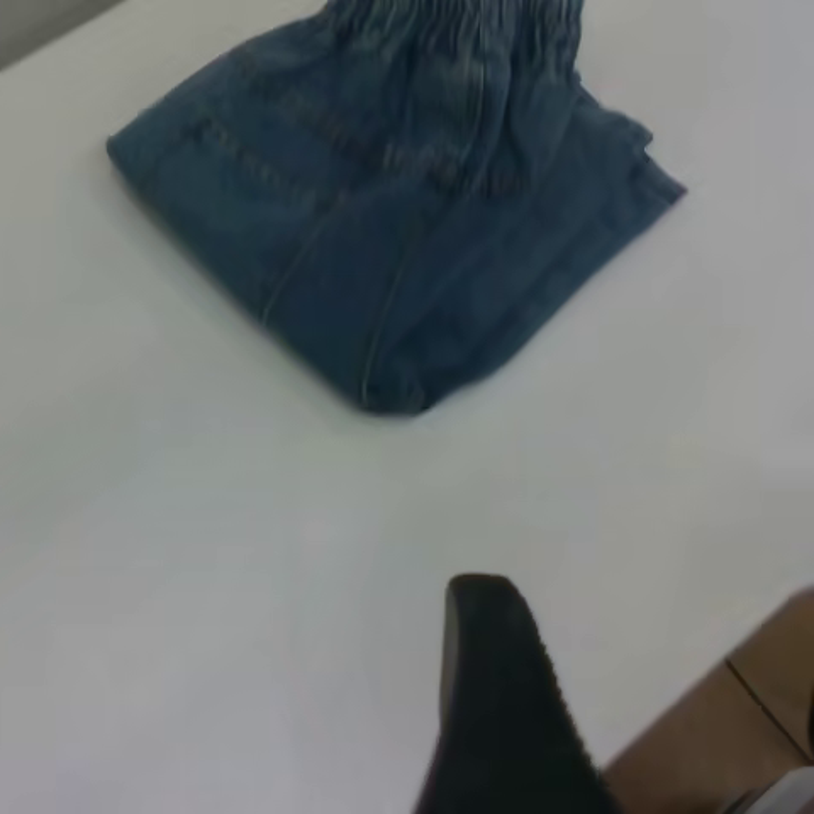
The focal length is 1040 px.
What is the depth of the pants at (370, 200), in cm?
63.3
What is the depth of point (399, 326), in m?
0.605
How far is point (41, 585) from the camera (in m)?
0.569
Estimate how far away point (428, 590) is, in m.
0.571
